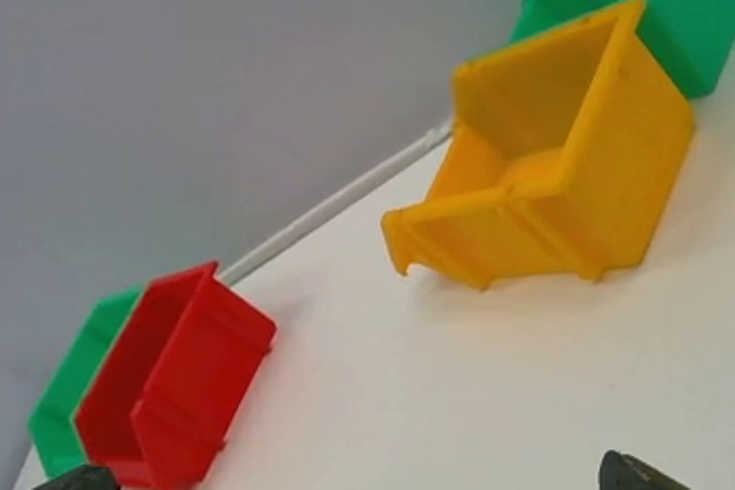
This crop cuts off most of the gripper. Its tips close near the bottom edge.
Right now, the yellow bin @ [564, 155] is 283 mm from the gripper tips.
